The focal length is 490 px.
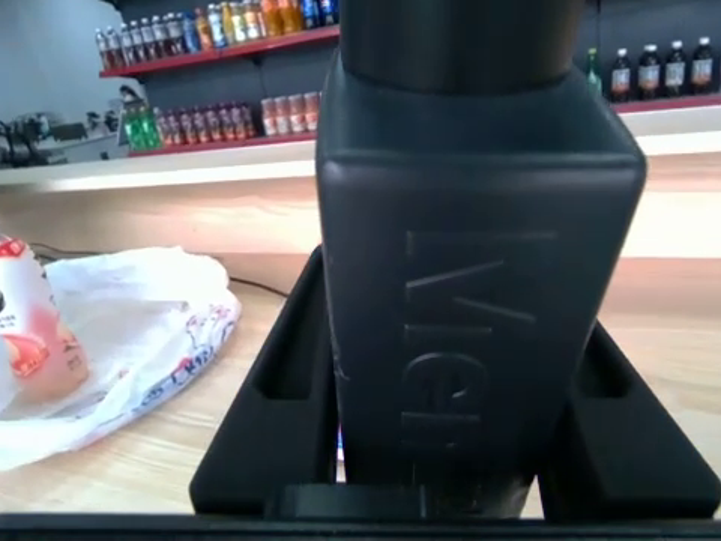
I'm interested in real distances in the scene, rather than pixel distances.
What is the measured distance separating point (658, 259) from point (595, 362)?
61.4 cm

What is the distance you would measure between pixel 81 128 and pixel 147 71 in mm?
1899

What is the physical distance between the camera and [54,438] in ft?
1.40

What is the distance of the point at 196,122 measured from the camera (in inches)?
94.67

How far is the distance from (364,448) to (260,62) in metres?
2.54

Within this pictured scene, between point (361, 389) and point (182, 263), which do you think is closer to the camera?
point (361, 389)

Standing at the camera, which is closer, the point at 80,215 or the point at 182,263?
the point at 182,263

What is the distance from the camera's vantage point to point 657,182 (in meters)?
0.56

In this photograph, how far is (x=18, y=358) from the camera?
21.05 inches

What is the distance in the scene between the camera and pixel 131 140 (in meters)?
2.40

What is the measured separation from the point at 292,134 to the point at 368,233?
7.544 feet

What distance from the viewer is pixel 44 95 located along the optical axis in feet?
13.88

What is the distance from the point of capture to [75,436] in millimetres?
438

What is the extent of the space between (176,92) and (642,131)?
2562 mm

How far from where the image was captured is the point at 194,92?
8.379 feet

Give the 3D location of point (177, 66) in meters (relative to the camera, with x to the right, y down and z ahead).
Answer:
(-0.903, -1.009, 2.503)

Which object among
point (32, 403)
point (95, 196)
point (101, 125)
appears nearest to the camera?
point (32, 403)

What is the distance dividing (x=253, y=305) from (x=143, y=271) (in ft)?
0.51

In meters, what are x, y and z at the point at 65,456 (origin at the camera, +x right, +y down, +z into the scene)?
(-0.270, 0.171, 0.468)

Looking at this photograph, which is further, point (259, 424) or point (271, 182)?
point (271, 182)

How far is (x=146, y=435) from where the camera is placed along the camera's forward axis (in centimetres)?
47.6

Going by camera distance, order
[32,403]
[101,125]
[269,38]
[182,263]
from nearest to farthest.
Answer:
1. [32,403]
2. [182,263]
3. [269,38]
4. [101,125]

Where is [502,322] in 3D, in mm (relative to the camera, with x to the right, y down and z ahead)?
(18, 7, 63)
